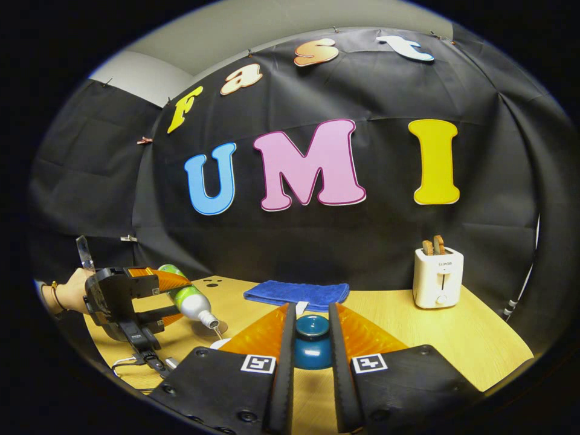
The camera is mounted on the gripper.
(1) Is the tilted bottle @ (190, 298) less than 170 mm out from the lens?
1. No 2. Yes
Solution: 1.
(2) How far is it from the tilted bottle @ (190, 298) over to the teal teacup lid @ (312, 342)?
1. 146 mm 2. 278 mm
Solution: 2.
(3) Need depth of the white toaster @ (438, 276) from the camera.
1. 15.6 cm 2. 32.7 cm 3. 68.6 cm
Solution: 2.
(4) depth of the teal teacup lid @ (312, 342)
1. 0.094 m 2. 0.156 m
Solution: 1.
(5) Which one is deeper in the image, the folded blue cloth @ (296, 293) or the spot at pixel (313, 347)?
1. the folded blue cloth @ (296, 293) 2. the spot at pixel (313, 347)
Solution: 1.
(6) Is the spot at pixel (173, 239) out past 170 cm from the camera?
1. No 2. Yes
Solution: 1.
